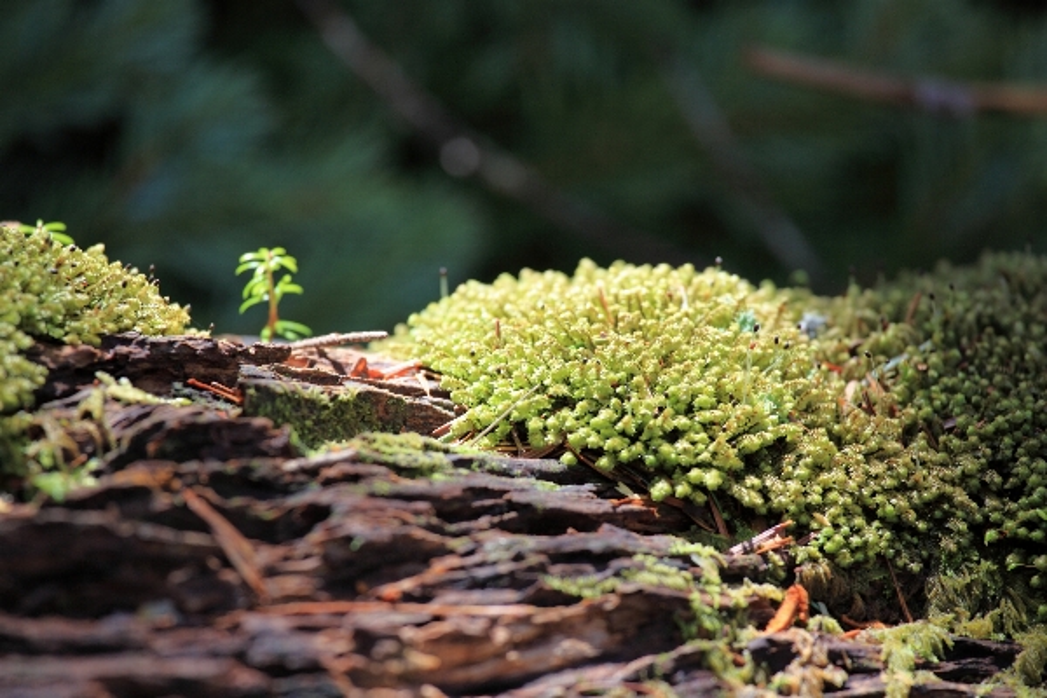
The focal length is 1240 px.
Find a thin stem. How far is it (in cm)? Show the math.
Pixel: (271, 297)
Opposite edges: (267, 252), (273, 337)
Size in pixels = √((273 - 267)² + (337 - 252)²) = 85 px
True size ≈ 2.3 cm
Distance from the camera = focal length · true size / size in pixels = 1240 · 2.3 / 85 = 33.6 cm
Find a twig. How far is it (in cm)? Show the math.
Pixel: (395, 608)
Opposite edges: (234, 611), (538, 611)
Size in pixels = 538 - 234 = 304 px
True size ≈ 5.5 cm
Distance from the camera = focal length · true size / size in pixels = 1240 · 5.5 / 304 = 22.4 cm
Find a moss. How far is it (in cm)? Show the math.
Pixel: (637, 377)
Opposite edges: (403, 328), (833, 419)
Size in pixels = √((833 - 403)² + (419 - 328)²) = 440 px
True size ≈ 10.1 cm
Distance from the camera = focal length · true size / size in pixels = 1240 · 10.1 / 440 = 28.5 cm
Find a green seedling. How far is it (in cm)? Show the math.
Pixel: (271, 290)
Opposite edges: (259, 248), (285, 337)
Size in pixels = √((285 - 259)² + (337 - 248)²) = 93 px
True size ≈ 2.3 cm
Distance from the camera = focal length · true size / size in pixels = 1240 · 2.3 / 93 = 30.7 cm
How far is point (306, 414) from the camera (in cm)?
26.3
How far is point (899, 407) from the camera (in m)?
0.29
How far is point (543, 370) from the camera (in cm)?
28.0
